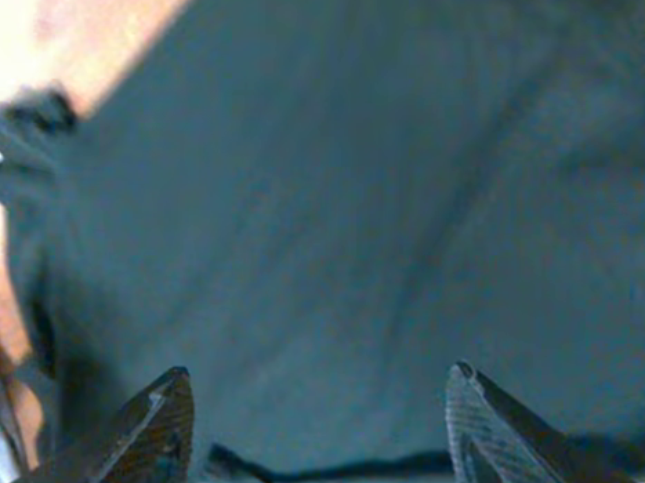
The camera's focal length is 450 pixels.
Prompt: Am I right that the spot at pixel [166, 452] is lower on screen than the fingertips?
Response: Yes.

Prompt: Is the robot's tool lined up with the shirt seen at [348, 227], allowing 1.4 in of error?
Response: No.

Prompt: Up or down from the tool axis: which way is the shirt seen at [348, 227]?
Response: down

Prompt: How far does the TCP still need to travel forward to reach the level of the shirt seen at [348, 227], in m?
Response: 0.207

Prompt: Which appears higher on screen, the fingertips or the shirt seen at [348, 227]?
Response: The shirt seen at [348, 227].

